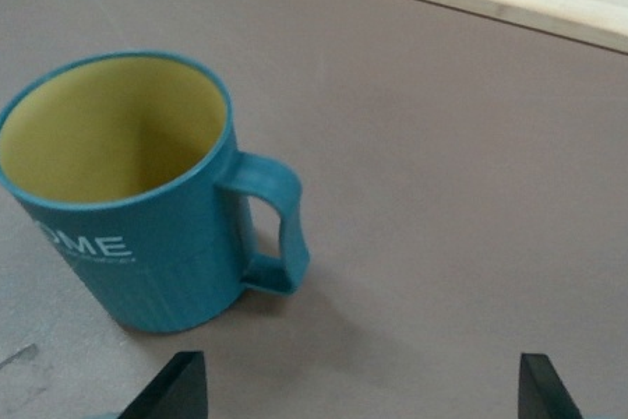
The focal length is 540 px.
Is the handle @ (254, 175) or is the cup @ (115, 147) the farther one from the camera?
The cup
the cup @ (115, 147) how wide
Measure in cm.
8.0 centimetres
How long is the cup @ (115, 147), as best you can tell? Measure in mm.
120 millimetres
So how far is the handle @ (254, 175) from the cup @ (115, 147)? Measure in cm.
8.5 centimetres
